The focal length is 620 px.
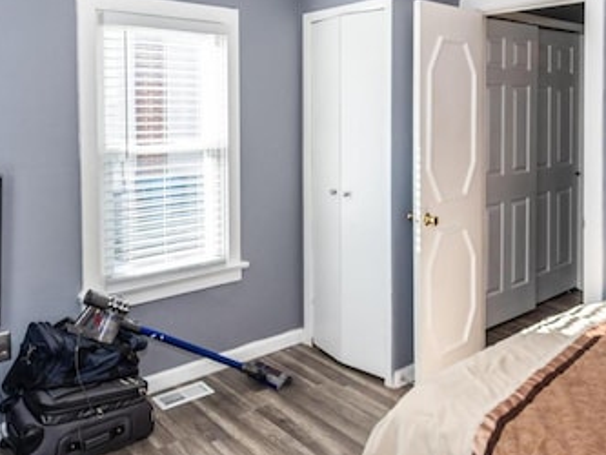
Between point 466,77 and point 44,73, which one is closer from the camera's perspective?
point 44,73

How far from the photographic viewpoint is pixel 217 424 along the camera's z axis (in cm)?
287

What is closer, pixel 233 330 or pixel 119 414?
pixel 119 414

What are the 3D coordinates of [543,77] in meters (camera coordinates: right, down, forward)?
(1.70, -1.07, 4.41)

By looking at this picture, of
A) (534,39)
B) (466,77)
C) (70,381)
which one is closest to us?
(70,381)

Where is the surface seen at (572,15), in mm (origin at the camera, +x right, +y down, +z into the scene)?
(1956, -1549, 4515)

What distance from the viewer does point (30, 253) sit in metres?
2.69

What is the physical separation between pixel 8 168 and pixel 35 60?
0.48 metres

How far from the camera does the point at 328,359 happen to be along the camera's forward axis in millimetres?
3615

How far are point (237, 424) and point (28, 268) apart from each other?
1.18m

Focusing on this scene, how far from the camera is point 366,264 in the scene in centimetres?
338

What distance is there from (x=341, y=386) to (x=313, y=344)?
1.74ft

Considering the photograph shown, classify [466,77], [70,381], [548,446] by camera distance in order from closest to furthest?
[548,446], [70,381], [466,77]

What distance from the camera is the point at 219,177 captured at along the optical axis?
3315mm

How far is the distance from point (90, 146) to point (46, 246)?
492 mm

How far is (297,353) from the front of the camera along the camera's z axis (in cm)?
368

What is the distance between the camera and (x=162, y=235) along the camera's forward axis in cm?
313

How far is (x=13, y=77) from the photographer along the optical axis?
2.55 m

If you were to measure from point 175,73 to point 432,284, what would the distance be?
1666mm

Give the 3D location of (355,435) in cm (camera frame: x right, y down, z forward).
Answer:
(23, 92, 278)

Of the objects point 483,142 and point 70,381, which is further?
point 483,142

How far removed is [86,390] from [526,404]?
1713 millimetres

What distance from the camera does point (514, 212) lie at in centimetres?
423
